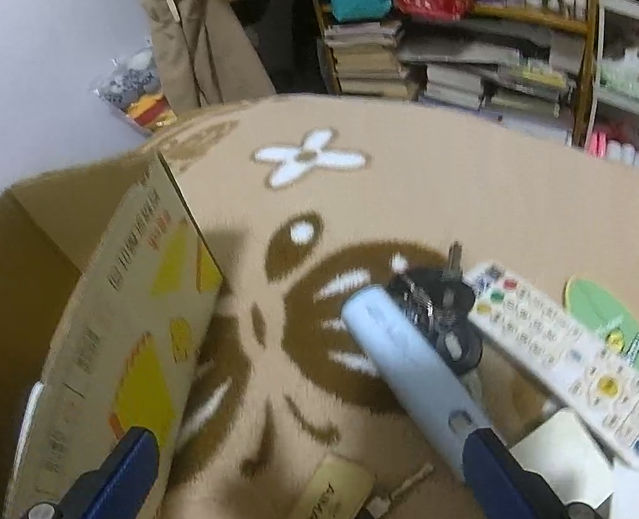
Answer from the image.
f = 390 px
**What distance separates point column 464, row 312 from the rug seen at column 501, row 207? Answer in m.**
0.112 meters

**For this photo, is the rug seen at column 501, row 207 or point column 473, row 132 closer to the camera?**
the rug seen at column 501, row 207

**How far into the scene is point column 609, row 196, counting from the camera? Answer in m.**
0.257 meters

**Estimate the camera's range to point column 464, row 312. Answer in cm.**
19.5 centimeters

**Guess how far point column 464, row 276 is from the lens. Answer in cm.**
21.9 centimeters

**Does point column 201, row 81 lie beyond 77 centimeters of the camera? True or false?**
true

